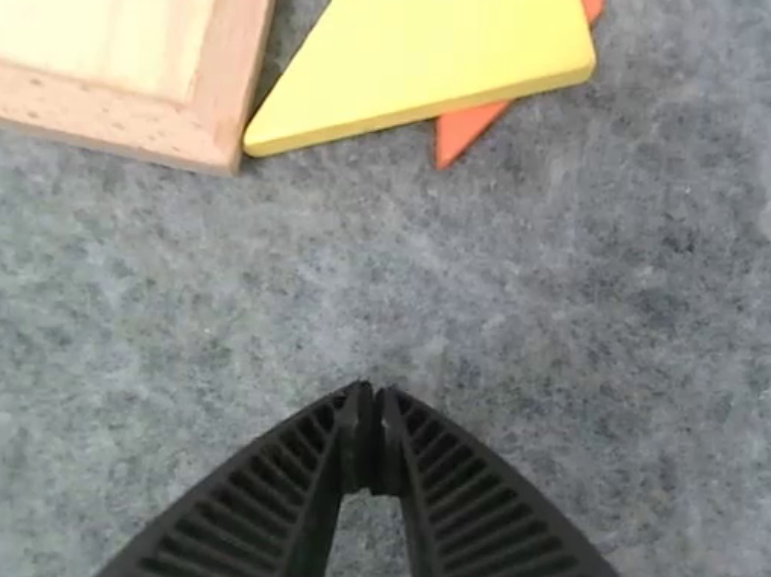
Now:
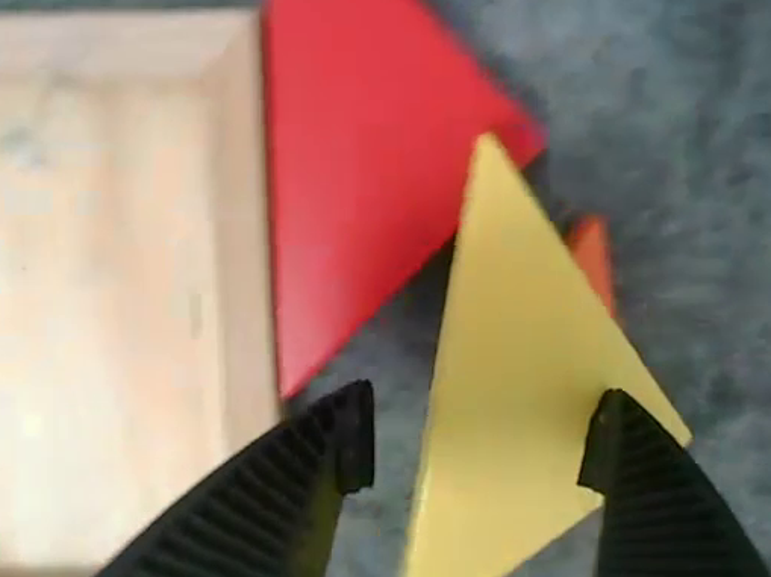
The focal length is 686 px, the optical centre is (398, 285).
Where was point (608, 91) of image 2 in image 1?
out of view
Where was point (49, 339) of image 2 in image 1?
out of view
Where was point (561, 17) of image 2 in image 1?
out of view
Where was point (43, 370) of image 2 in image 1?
out of view
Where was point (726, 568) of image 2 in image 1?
on the gripper
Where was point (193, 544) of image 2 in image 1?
on the gripper
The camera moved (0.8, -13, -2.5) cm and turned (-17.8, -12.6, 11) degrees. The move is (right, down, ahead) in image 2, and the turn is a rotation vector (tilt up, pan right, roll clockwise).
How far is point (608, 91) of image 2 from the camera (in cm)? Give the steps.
Match in image 1: out of view, so can't triangulate
Depth by eye: about 12.8 cm
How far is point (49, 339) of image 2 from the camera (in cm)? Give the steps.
Match in image 1: out of view, so can't triangulate
Depth by eye: about 14.4 cm
